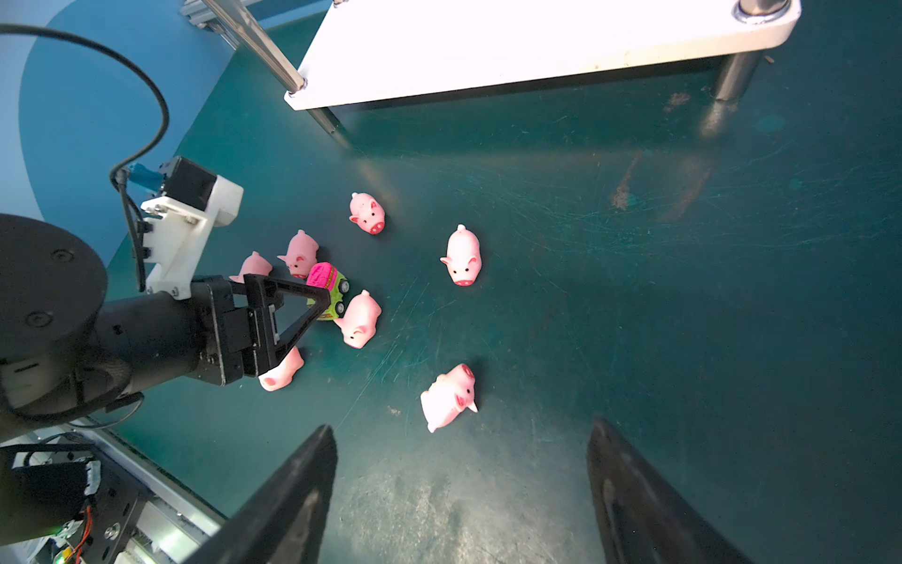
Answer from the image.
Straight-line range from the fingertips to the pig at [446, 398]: 5.7 inches.
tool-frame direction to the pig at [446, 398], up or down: Down.
